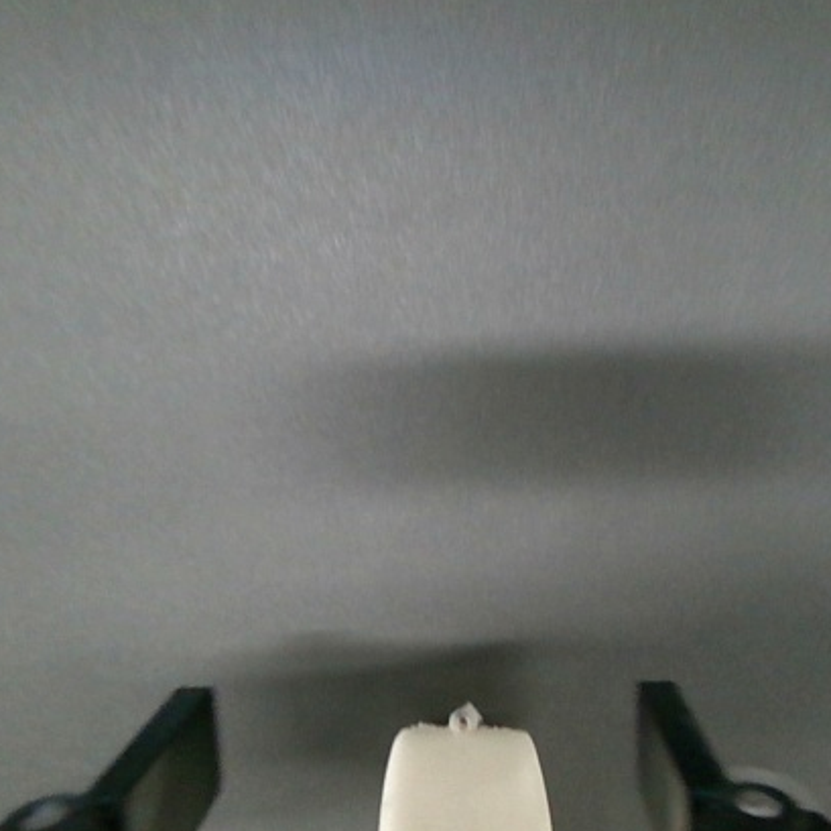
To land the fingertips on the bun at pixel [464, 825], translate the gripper 0.8 cm right, 0.3 cm down and 2.6 cm back.
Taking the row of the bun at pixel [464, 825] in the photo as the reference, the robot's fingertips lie above it.
